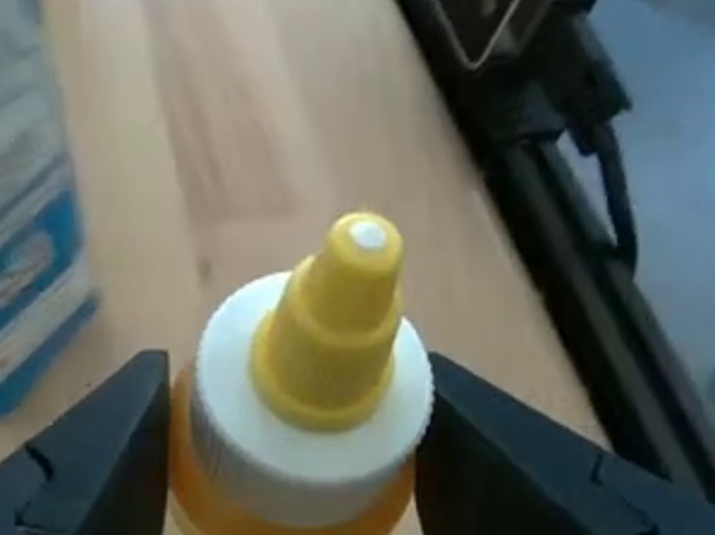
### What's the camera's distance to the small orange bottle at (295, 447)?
The small orange bottle at (295, 447) sits about 8.1 cm away.

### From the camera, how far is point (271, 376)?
That's 8.0 cm.

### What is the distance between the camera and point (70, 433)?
Depth: 7.4 cm.

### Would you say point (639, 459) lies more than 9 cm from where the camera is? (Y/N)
Y

